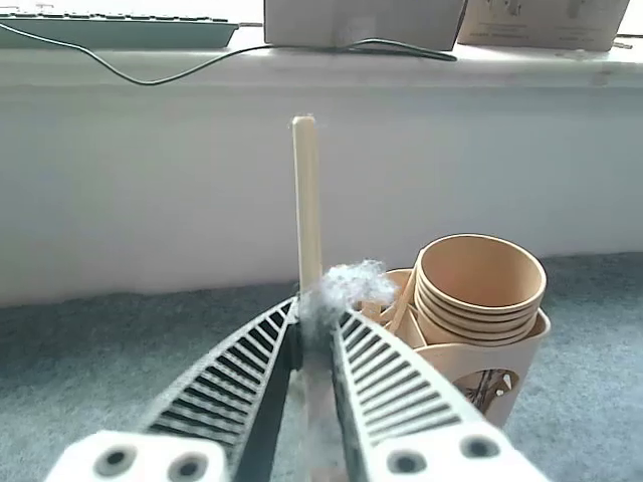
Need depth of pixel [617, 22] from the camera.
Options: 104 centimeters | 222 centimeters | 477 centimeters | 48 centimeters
48 centimeters
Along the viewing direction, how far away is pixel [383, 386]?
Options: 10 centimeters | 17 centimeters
10 centimeters
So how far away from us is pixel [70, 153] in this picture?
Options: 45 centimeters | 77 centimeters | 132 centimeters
45 centimeters
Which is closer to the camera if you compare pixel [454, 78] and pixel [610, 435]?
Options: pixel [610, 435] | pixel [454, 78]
pixel [610, 435]
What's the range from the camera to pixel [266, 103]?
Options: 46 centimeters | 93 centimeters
46 centimeters
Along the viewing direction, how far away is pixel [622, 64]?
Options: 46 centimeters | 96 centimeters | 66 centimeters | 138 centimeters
46 centimeters
